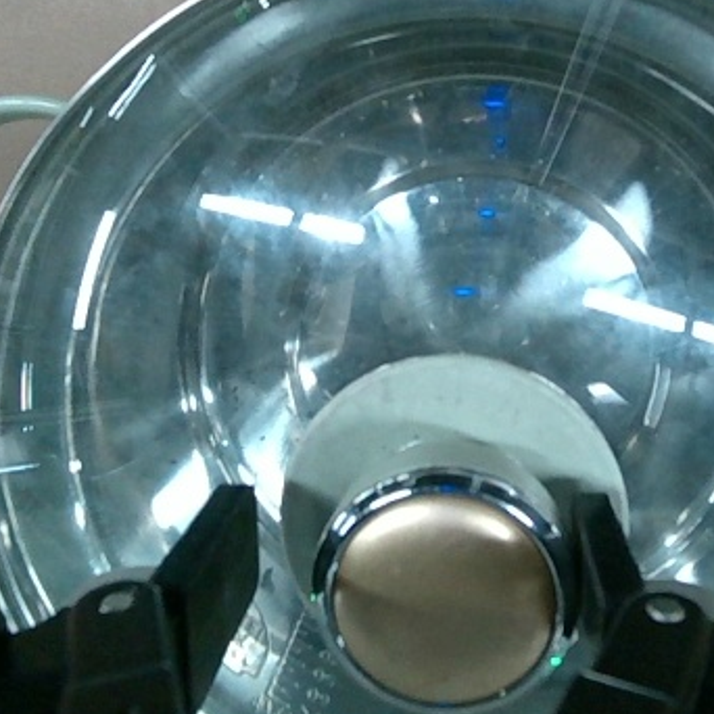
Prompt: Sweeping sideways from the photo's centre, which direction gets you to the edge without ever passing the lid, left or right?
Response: left

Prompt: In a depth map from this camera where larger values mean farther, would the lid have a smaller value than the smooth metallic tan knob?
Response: no

